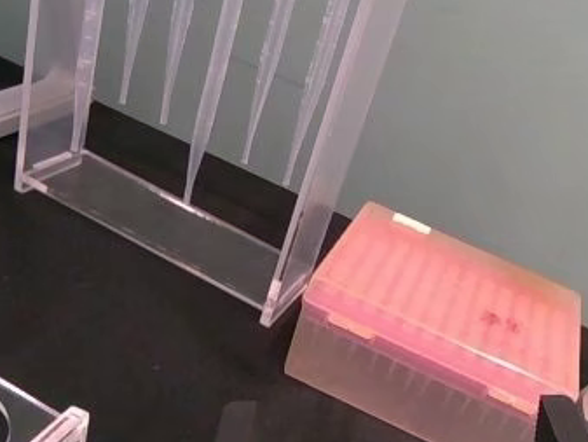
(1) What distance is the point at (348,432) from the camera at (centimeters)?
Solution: 28.6 centimeters
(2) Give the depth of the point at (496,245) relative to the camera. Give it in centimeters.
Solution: 73.6 centimeters
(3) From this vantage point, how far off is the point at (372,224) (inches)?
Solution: 12.8 inches
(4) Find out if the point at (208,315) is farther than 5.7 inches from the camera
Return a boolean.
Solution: true
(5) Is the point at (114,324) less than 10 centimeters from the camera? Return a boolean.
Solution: false
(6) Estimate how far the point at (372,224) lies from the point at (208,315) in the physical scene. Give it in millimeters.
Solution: 88 millimeters
